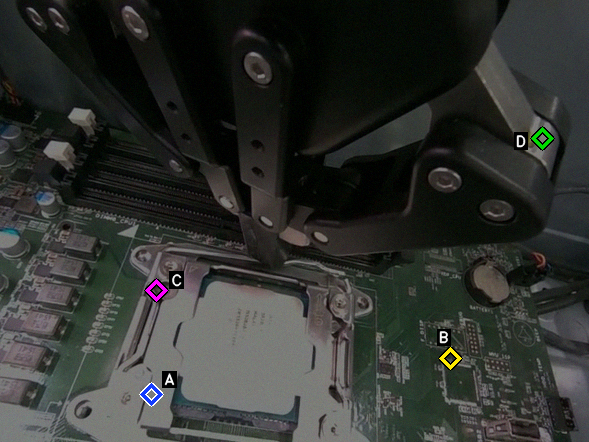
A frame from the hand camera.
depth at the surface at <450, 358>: 6.2 inches
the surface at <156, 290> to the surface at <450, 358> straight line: 5.0 inches
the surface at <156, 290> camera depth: 5.4 inches
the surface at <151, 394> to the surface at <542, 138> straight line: 5.1 inches
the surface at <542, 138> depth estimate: 2.9 inches
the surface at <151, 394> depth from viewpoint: 4.6 inches
